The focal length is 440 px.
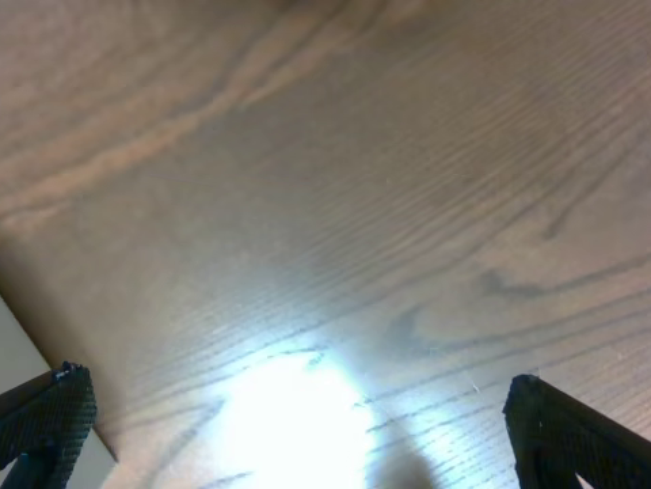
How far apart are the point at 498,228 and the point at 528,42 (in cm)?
12.4

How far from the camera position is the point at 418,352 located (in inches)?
12.78

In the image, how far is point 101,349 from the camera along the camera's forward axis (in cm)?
32.1

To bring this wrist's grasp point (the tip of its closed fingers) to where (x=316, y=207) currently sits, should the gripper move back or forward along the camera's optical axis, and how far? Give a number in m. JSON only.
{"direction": "forward", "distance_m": 0.215}

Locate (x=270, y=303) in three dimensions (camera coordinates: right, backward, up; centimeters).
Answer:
(-4.0, -31.8, -4.3)

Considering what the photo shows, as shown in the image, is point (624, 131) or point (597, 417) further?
point (624, 131)

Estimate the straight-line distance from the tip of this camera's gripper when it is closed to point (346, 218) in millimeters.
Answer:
224

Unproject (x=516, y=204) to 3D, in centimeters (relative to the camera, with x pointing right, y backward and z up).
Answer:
(13.1, -31.2, 2.8)

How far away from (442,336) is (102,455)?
271 millimetres

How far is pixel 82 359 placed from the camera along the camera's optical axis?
321 mm

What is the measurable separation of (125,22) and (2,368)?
0.249 meters

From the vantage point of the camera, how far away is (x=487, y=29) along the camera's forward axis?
296 millimetres

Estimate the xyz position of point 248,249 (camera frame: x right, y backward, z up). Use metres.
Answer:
(-0.055, -0.313, -0.003)

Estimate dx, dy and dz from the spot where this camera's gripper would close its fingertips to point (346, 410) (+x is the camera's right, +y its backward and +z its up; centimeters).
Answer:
(2.2, -23.5, -8.9)

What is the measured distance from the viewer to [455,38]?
0.973ft

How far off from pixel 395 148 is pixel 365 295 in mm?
105

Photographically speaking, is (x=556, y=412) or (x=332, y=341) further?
(x=332, y=341)

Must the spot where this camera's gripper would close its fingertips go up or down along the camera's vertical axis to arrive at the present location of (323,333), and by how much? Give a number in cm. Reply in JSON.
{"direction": "down", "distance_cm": 3.0}

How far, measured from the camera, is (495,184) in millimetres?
310

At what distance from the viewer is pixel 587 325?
0.324 metres

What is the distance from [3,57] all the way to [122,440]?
0.295 m

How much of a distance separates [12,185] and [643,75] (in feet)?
1.451

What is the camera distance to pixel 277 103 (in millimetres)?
300

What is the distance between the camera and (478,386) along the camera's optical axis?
1.078 feet

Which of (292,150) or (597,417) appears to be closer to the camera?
(597,417)
